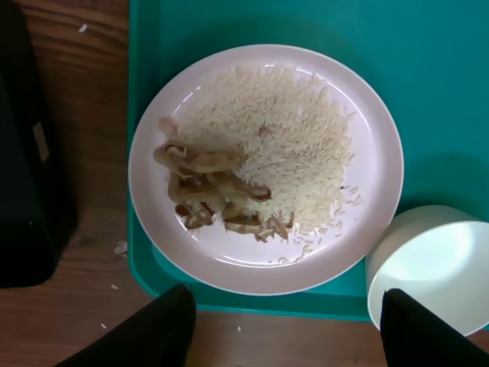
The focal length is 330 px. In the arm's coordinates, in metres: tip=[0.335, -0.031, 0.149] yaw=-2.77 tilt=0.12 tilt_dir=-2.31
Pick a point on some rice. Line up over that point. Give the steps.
Rice: at (267, 138)
Going straight down, the gripper lands at: (267, 155)
Error right in the image ≈ 0.001 m
Error up in the image ≈ 0.010 m
Image right, in the arm's axes = (cos(yaw), sin(yaw)) = (cos(-2.77), sin(-2.77)) = (-0.932, -0.363)
Image up, in the arm's axes = (-sin(yaw), cos(yaw)) = (0.363, -0.932)
Move = error right × image right + error up × image up = 0.001 × (-0.932, -0.363) + 0.010 × (0.363, -0.932) = (0.003, -0.010) m
Goal = tip + move = (0.335, -0.031) + (0.003, -0.010) = (0.338, -0.041) m
Distance to move = √(0.003² + (-0.010)²) = 0.010 m
Already lined up (within 0.02 m)? 0.010 < 0.02, so yes
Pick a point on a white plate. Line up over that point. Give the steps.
White plate: at (380, 174)
Going straight down, the gripper lands at: (267, 155)
Error right in the image ≈ 0.082 m
Error up in the image ≈ -0.018 m
Image right, in the arm's axes = (cos(yaw), sin(yaw)) = (cos(-2.77), sin(-2.77)) = (-0.932, -0.363)
Image up, in the arm's axes = (-sin(yaw), cos(yaw)) = (0.363, -0.932)
Move = error right × image right + error up × image up = 0.082 × (-0.932, -0.363) + (-0.018) × (0.363, -0.932) = (-0.083, -0.013) m
Goal = tip + move = (0.335, -0.031) + (-0.083, -0.013) = (0.252, -0.044) m
Distance to move = √((-0.083)² + (-0.013)²) = 0.084 m
Already lined up (within 0.02 m)? 0.084 ≥ 0.02, so no
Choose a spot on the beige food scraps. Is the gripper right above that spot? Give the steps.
Beige food scraps: at (212, 189)
Going straight down, the gripper lands at: (267, 155)
Error right in the image ≈ -0.036 m
Error up in the image ≈ -0.021 m
Image right, in the arm's axes = (cos(yaw), sin(yaw)) = (cos(-2.77), sin(-2.77)) = (-0.932, -0.363)
Image up, in the arm's axes = (-sin(yaw), cos(yaw)) = (0.363, -0.932)
Move = error right × image right + error up × image up = -0.036 × (-0.932, -0.363) + (-0.021) × (0.363, -0.932) = (0.026, 0.033) m
Goal = tip + move = (0.335, -0.031) + (0.026, 0.033) = (0.361, 0.002) m
Distance to move = √(0.026² + 0.033²) = 0.042 m
Lined up (within 0.02 m)? 0.042 ≥ 0.02, so no
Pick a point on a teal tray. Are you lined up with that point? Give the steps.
Teal tray: at (451, 83)
Going straight down, the gripper lands at: (267, 155)
Error right in the image ≈ 0.129 m
Error up in the image ≈ 0.045 m
Image right, in the arm's axes = (cos(yaw), sin(yaw)) = (cos(-2.77), sin(-2.77)) = (-0.932, -0.363)
Image up, in the arm's axes = (-sin(yaw), cos(yaw)) = (0.363, -0.932)
Move = error right × image right + error up × image up = 0.129 × (-0.932, -0.363) + 0.045 × (0.363, -0.932) = (-0.104, -0.089) m
Goal = tip + move = (0.335, -0.031) + (-0.104, -0.089) = (0.231, -0.120) m
Distance to move = √((-0.104)² + (-0.089)²) = 0.137 m
Lined up (within 0.02 m)? 0.137 ≥ 0.02, so no
